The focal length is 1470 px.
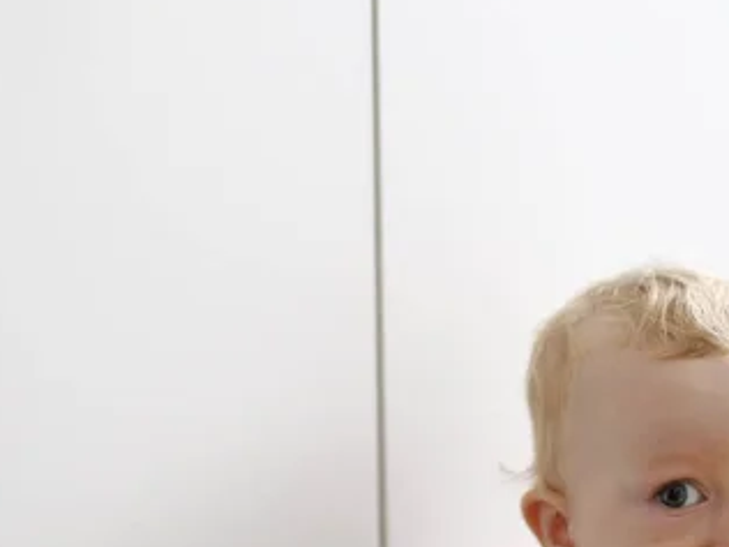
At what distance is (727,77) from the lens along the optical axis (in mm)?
966

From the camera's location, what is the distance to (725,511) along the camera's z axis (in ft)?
2.10

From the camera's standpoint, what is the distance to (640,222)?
3.01ft

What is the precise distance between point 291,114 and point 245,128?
0.03 meters

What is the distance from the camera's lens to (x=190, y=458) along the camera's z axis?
69 centimetres

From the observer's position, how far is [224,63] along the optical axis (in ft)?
2.22

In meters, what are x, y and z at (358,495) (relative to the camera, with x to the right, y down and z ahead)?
(0.00, 0.12, 0.78)

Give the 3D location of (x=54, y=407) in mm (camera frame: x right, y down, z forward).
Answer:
(-132, 57, 630)

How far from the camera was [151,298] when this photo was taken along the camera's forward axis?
2.17 feet

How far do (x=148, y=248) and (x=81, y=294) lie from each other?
0.04 meters

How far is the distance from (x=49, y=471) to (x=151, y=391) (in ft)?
0.20

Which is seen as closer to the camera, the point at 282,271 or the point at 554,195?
the point at 282,271

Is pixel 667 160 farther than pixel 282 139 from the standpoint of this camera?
Yes

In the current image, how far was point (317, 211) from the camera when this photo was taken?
0.73 metres

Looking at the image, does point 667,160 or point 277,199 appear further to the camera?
point 667,160

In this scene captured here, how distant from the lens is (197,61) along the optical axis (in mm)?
665

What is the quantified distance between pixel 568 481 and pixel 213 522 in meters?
0.17

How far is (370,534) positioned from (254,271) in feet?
0.57

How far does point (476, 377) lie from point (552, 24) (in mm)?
206

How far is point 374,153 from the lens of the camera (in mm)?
758

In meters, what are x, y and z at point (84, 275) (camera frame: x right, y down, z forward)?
(-0.12, 0.00, 0.63)
